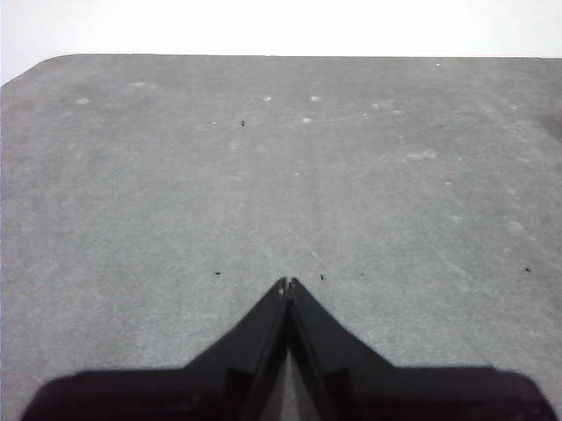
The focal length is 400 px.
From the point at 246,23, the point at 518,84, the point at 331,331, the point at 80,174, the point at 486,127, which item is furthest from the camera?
the point at 246,23

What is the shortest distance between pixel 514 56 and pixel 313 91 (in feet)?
1.35

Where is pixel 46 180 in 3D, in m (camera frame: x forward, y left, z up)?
(0.370, 0.223, 0.029)

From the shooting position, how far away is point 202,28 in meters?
0.68

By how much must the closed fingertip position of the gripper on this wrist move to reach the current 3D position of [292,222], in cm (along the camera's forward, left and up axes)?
(19.3, -0.4, 1.8)

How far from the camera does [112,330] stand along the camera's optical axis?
23.9cm

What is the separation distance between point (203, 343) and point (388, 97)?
0.44m

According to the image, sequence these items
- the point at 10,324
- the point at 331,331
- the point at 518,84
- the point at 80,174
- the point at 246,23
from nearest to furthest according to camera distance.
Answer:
the point at 331,331 < the point at 10,324 < the point at 80,174 < the point at 518,84 < the point at 246,23

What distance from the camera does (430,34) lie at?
0.69 meters

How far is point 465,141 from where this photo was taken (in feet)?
1.46

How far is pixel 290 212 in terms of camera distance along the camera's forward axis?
336mm

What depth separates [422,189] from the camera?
36.7cm

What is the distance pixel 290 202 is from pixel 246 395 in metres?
0.28

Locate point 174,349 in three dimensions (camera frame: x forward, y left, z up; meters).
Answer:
(0.229, 0.065, -0.079)

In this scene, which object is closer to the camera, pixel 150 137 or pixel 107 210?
pixel 107 210

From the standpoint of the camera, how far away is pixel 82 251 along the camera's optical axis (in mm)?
293

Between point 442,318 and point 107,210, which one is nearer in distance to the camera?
point 442,318

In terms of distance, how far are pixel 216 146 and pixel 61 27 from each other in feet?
1.49

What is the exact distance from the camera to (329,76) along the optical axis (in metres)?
0.62

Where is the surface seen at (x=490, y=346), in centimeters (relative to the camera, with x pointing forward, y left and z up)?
(23.5, -11.9, -7.9)

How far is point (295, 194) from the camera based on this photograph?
35.8 centimetres

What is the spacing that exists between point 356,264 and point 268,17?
534 mm

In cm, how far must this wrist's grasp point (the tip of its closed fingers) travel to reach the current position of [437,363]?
13.9

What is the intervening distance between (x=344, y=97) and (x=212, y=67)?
23.4 cm

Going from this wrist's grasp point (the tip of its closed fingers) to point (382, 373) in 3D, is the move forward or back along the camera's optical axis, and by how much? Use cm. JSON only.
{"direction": "back", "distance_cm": 7.6}

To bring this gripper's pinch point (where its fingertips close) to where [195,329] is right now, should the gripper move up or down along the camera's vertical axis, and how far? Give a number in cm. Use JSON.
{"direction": "down", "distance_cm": 4.4}

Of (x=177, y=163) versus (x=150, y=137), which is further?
(x=150, y=137)
